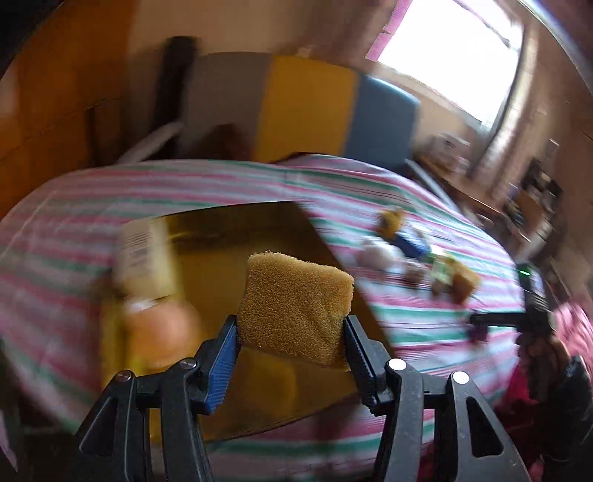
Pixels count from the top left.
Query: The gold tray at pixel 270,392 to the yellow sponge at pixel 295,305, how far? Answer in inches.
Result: 6.1
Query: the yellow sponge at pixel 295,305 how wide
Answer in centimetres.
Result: 5.2
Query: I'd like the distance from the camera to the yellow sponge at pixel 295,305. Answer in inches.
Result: 4.5
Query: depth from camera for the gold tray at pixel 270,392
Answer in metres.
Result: 0.210
